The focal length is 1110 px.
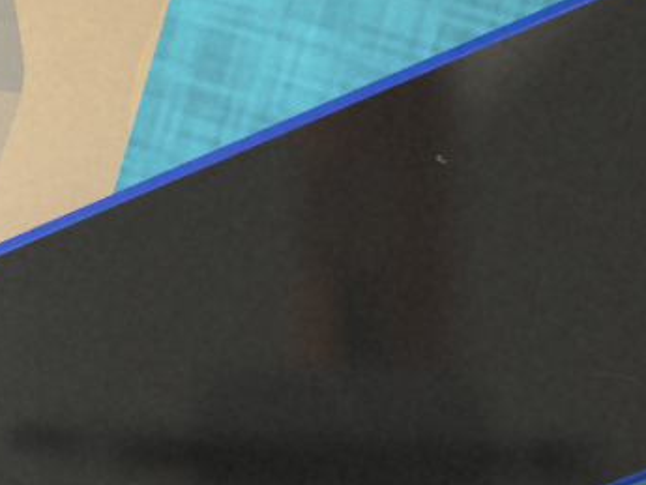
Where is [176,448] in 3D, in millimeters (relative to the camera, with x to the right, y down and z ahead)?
(-23, 33, 176)

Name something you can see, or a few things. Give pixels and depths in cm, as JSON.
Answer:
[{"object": "phone", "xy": [362, 338], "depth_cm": 17.5}]

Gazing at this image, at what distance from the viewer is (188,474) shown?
0.577 ft

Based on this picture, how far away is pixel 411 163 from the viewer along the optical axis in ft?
0.571

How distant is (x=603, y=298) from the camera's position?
174 mm

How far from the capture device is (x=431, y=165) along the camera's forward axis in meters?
0.174

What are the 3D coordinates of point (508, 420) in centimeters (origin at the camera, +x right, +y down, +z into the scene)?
(2.9, 2.8, 17.5)

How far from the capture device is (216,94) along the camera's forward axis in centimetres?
18.2

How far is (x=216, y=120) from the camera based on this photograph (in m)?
0.183

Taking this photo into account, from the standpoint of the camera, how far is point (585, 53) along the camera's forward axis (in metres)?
0.173

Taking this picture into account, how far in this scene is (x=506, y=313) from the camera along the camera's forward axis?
0.174 meters
